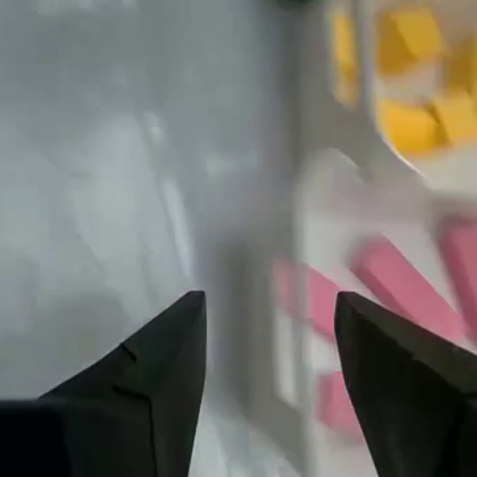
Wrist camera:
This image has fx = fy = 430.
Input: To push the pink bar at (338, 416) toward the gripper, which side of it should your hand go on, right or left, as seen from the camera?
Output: right
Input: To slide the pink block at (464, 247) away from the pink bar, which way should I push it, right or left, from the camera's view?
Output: right
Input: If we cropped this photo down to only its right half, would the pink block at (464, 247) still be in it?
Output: yes
